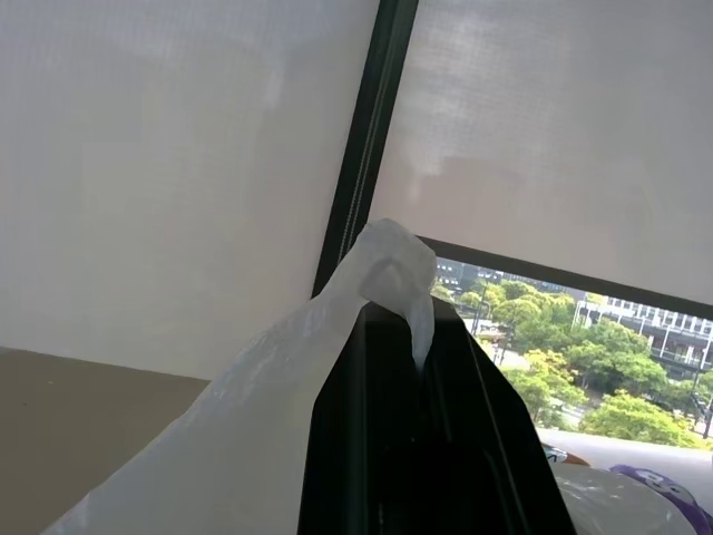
If you measured from the camera, would the spot at pixel (106, 26) or the spot at pixel (533, 124) be closer? -> It's the spot at pixel (106, 26).
How much distance separates the camera from the spot at pixel (556, 103)? -> 627 mm from the camera.
what's the real distance the spot at pixel (442, 327) to the spot at pixel (556, 103) -> Approximately 663 mm.
which is deeper the spot at pixel (168, 196) or the spot at pixel (442, 327) -> The spot at pixel (168, 196) is the more distant one.
Is the spot at pixel (491, 409) at less than 200 mm from the camera? Answer yes or no. -> yes
